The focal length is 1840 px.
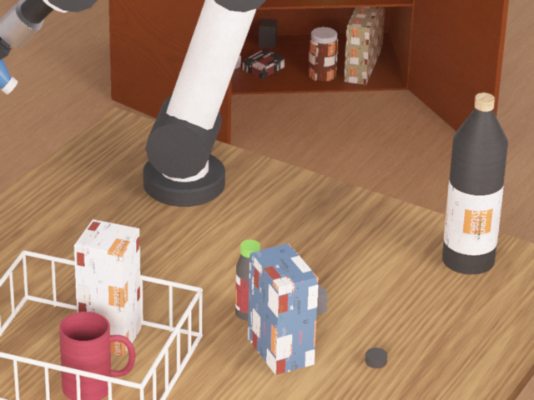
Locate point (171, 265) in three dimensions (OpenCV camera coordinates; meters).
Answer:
(-0.157, 0.108, 3.031)

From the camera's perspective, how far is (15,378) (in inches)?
105.82

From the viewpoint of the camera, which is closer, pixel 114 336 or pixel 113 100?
pixel 114 336

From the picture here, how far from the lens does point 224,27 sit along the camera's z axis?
3004 mm

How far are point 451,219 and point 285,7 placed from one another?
1.737m

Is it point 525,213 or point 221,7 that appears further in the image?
point 525,213

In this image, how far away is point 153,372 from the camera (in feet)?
8.745

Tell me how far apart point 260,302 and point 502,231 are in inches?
62.02

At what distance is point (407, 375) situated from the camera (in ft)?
9.196

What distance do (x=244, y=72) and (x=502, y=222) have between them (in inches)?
35.92

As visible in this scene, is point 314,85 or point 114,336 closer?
point 114,336

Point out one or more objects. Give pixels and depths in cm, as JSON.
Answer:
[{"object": "box", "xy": [282, 308], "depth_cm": 273.0}, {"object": "bottle", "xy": [475, 191], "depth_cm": 294.1}]

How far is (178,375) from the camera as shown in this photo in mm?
2782

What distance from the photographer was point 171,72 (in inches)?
178.44

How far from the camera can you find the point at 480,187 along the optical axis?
2.936 metres

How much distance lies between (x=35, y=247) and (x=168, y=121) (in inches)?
12.16

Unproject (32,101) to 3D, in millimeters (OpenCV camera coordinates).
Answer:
(-600, -253, 4704)

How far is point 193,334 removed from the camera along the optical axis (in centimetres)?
286.7
